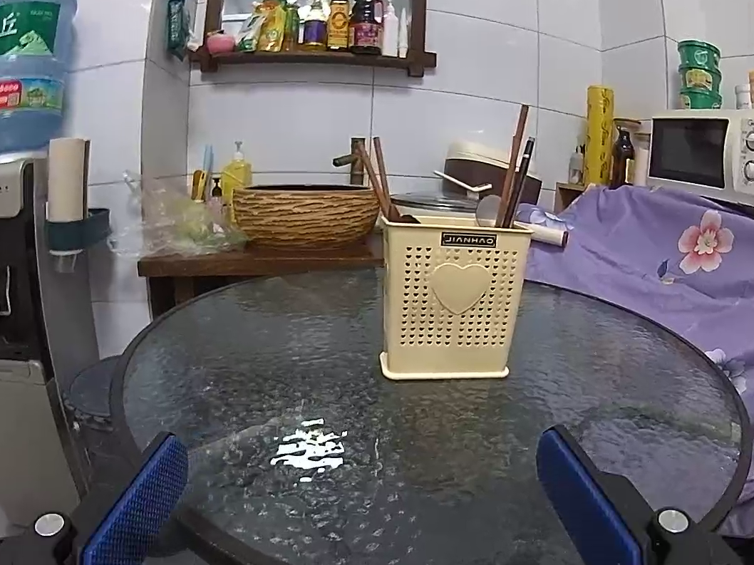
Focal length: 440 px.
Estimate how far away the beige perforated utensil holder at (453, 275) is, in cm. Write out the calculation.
Physical span ≈ 13.6 cm
Opposite edges: (384, 297), (520, 299)
Span in the image = √((520 - 384)² + (299 - 297)²) = 136 px
Distance from the camera = focal length · physical span / span in the image = 440 · 13.6 / 136 = 44.0 cm
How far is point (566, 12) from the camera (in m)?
1.250
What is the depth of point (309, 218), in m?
0.973
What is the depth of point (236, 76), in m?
1.220
